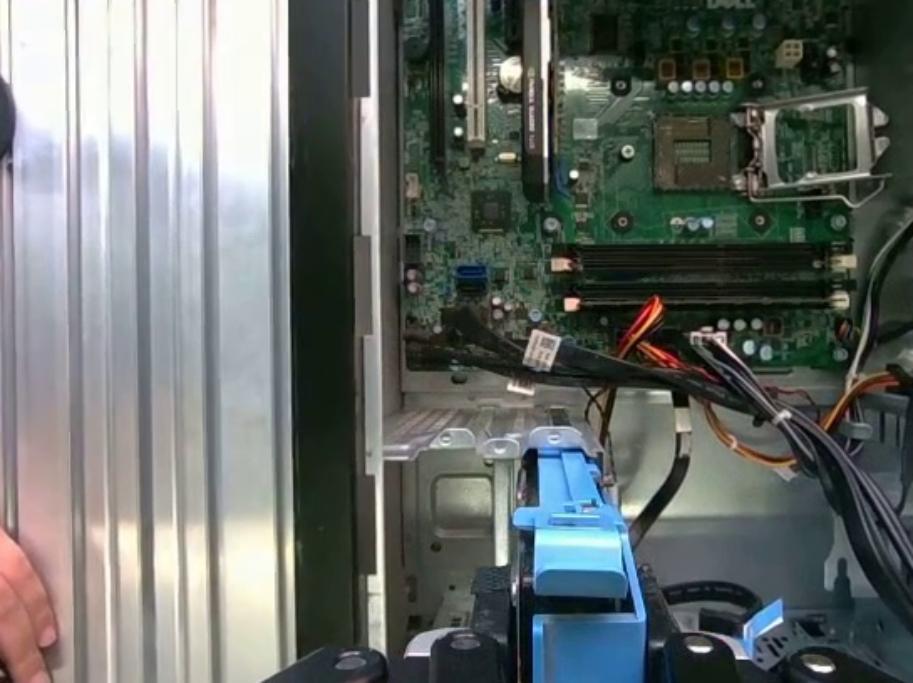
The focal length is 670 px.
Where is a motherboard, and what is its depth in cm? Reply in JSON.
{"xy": [608, 148], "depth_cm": 36.2}
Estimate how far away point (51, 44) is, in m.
0.378
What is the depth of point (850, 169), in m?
0.345
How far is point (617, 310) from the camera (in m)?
0.356
